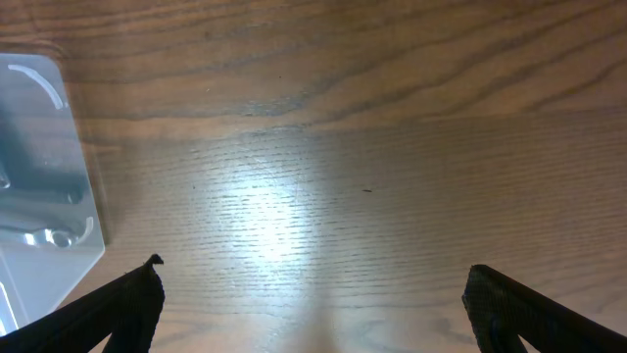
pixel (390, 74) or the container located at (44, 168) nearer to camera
Looks like pixel (390, 74).
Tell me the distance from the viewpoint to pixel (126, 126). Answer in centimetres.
22.9 centimetres.
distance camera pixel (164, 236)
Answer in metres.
Roughly 0.266 metres from the viewpoint.
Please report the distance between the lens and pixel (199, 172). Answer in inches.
Its depth is about 9.4 inches.
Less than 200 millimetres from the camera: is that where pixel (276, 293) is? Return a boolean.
False
